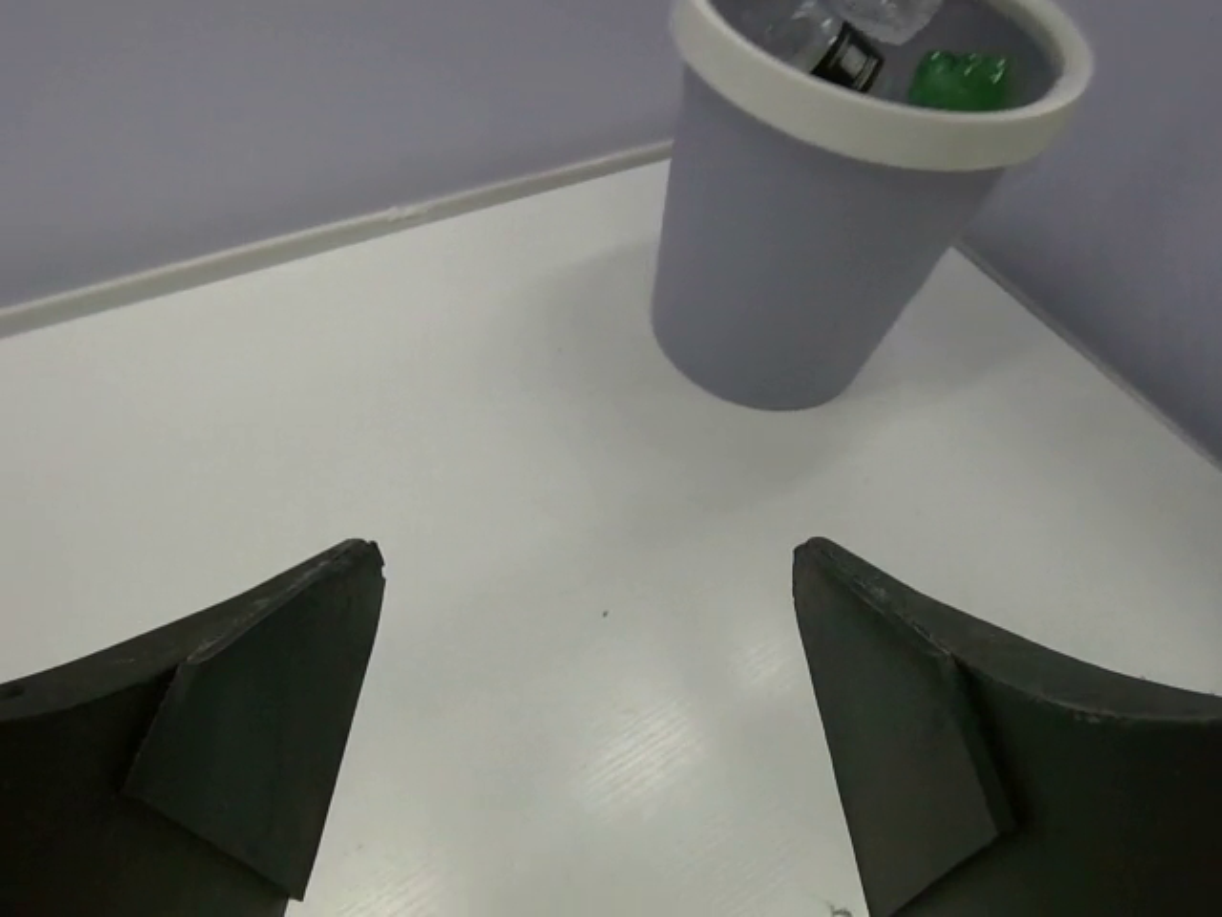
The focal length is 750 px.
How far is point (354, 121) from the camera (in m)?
0.617
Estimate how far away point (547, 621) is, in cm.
48.0
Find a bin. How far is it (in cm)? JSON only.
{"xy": [821, 195], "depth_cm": 43.4}
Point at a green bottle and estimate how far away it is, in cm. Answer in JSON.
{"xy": [948, 81], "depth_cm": 49.0}
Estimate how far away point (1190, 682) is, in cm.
52.1
